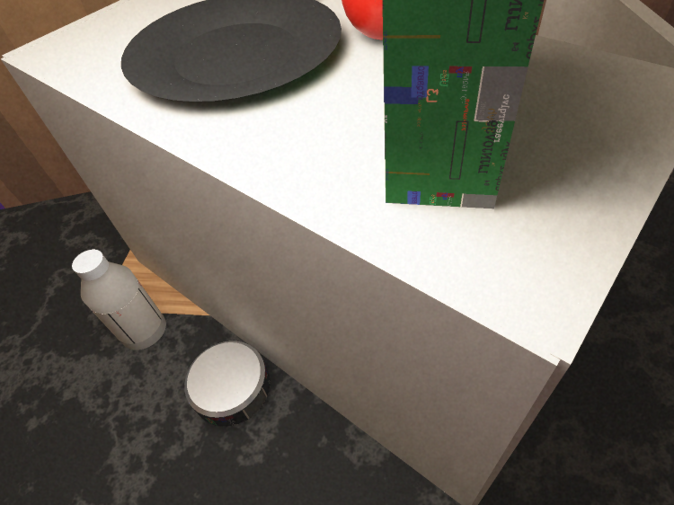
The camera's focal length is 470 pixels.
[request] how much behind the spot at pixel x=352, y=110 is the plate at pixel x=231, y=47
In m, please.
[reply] ~0.066 metres
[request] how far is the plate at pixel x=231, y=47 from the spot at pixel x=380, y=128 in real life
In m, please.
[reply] ~0.168 metres
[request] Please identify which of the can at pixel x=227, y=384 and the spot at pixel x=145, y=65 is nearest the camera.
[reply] The spot at pixel x=145, y=65
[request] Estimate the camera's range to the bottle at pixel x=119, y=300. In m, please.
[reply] ~0.488 metres
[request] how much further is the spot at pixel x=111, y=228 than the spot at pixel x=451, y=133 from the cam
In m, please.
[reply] ~0.474 metres
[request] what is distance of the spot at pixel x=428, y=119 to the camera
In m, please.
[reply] ~0.215 metres
